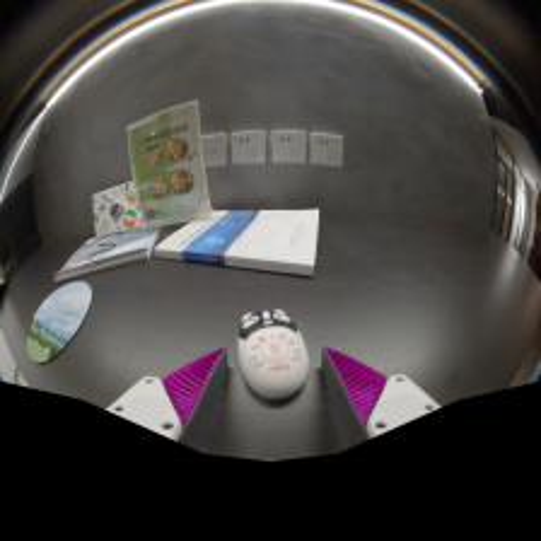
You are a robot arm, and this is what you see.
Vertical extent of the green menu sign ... 12.2 inches
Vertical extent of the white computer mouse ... 1.3 inches
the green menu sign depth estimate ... 16.7 inches
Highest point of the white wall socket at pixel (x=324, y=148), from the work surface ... 8.9 inches
